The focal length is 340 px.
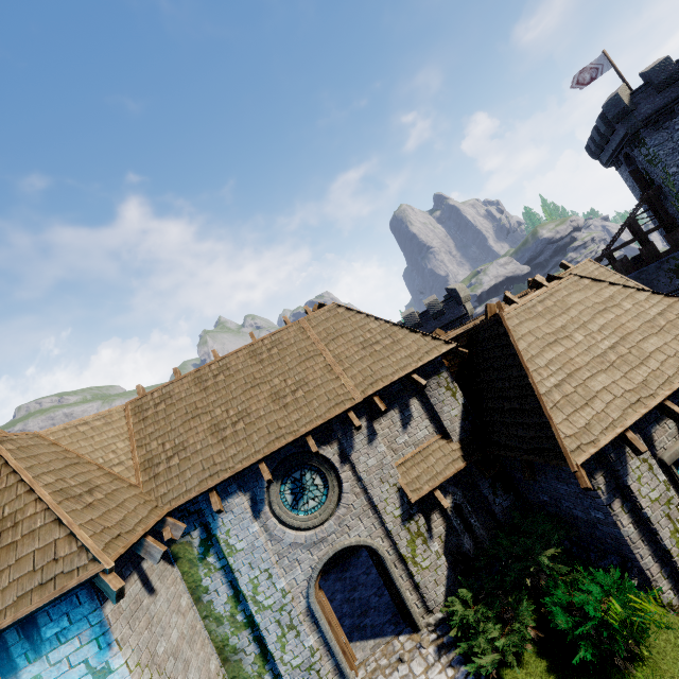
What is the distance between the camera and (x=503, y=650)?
23.2ft

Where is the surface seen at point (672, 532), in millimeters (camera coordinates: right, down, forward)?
(7110, 4117, 7258)

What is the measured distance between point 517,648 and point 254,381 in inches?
342

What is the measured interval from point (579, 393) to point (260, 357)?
28.3 ft

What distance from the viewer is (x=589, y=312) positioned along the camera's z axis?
9.38 meters

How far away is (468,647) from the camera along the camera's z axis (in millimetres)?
7449

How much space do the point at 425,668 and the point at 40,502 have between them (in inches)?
348

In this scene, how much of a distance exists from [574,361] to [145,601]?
35.3ft

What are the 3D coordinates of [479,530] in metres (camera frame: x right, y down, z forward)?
(3.94, 5.41, 9.59)

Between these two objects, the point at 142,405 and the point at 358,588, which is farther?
the point at 358,588

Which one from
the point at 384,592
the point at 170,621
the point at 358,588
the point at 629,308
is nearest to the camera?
the point at 170,621

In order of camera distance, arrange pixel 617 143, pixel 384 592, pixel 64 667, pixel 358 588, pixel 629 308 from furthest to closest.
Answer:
pixel 617 143 > pixel 358 588 > pixel 384 592 > pixel 629 308 > pixel 64 667

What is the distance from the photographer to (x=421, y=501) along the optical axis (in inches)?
379

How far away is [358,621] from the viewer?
1027 centimetres

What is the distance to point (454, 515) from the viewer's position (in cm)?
956

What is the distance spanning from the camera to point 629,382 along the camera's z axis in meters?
7.89

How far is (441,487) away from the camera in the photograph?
32.0ft

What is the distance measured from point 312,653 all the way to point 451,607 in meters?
3.70

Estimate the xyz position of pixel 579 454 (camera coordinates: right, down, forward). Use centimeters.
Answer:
(495, 237, 700)

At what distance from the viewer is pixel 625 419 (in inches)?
290

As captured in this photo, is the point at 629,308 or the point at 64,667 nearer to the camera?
the point at 64,667

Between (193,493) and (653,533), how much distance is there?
10273 mm

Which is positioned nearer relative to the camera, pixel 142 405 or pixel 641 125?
pixel 142 405
